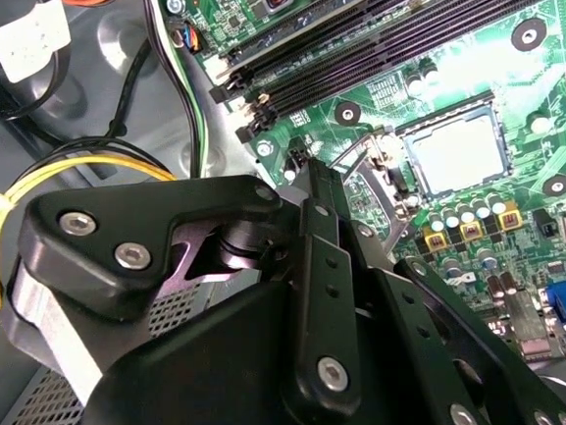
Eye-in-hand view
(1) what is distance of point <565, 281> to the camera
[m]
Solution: 0.216
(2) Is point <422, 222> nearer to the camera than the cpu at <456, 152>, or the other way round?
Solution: cpu at <456, 152>
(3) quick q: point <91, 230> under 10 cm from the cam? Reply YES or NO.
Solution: YES
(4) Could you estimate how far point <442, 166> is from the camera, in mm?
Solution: 179
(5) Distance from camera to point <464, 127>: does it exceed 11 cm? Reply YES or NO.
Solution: YES
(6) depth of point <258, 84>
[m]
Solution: 0.173
